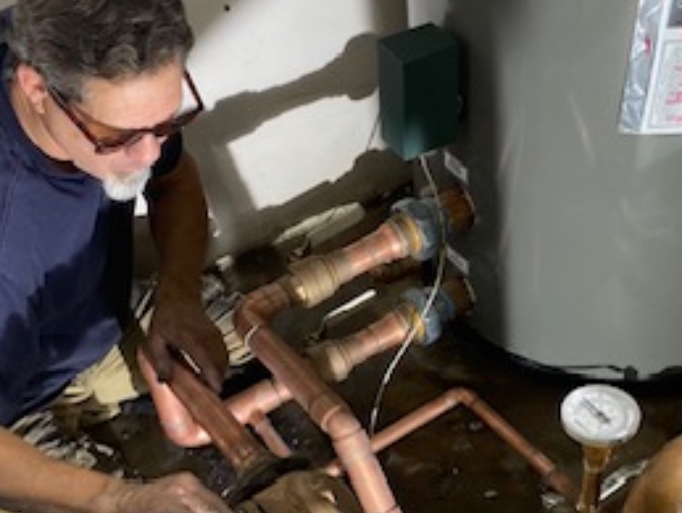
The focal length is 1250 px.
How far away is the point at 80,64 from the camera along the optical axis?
4.09 feet

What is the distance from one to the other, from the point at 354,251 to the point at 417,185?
0.23 metres

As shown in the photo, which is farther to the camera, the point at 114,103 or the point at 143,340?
the point at 143,340

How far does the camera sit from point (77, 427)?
1.88 m

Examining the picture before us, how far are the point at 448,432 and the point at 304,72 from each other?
25.3 inches

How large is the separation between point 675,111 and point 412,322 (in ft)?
1.51

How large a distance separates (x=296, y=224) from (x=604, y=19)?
3.05 ft

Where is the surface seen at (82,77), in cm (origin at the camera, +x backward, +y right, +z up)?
(-125, -25, 17)

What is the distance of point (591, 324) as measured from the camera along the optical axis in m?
1.79

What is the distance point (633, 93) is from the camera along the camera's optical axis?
1512 mm

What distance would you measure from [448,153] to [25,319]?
66 cm

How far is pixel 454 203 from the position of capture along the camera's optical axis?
1800 mm

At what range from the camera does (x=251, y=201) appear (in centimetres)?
220

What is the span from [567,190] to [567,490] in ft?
1.30

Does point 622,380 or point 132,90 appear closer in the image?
point 132,90

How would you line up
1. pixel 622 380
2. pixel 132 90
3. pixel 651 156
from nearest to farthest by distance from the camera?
pixel 132 90 → pixel 651 156 → pixel 622 380

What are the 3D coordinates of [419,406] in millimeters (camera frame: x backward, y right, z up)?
(-1948, 124, -235)

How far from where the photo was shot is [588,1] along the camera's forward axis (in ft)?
4.81

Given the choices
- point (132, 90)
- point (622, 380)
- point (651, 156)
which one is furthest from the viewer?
point (622, 380)

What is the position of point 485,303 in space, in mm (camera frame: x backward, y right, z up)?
(-1881, 219, -72)

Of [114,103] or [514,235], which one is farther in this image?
[514,235]

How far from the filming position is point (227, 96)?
80.8 inches

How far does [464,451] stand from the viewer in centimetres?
188
